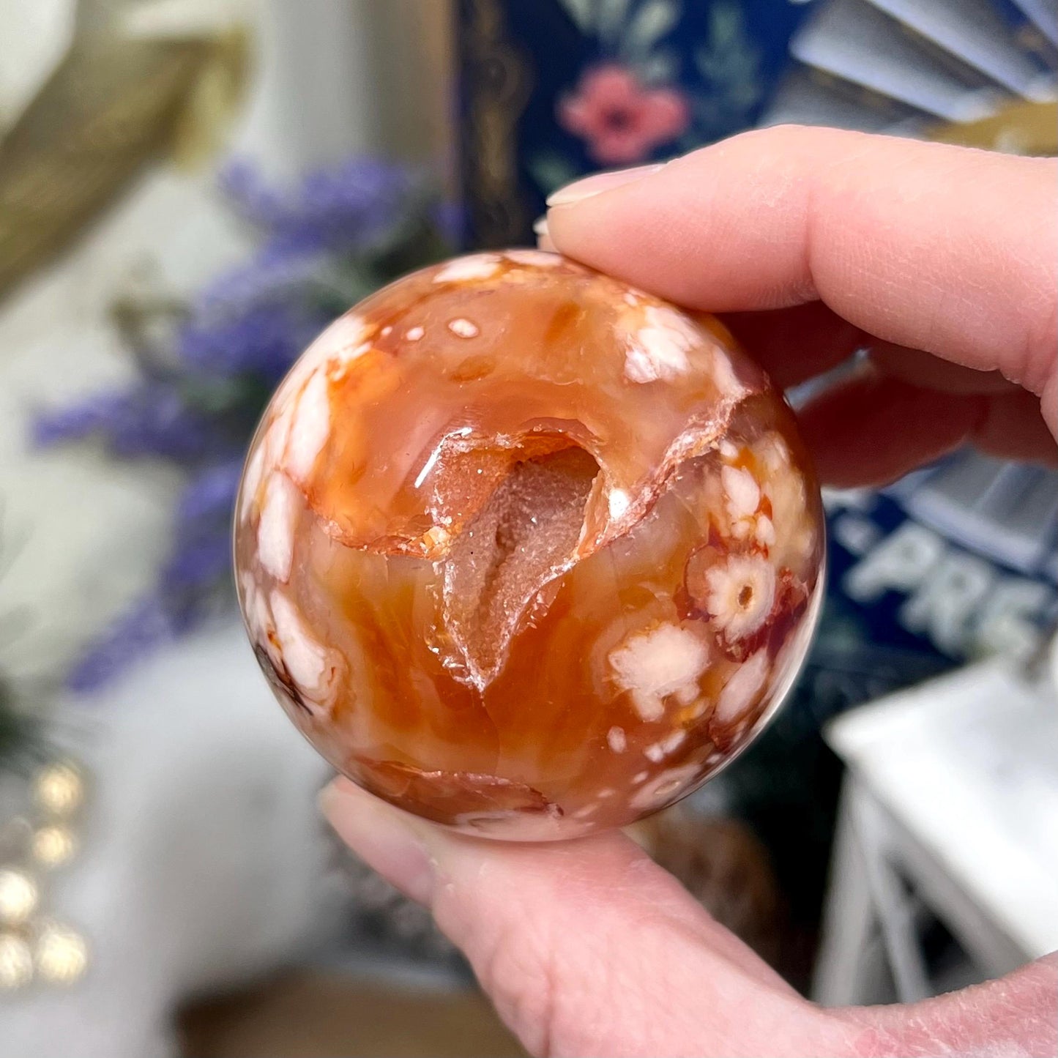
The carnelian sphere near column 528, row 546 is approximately 6.2 cm in width.
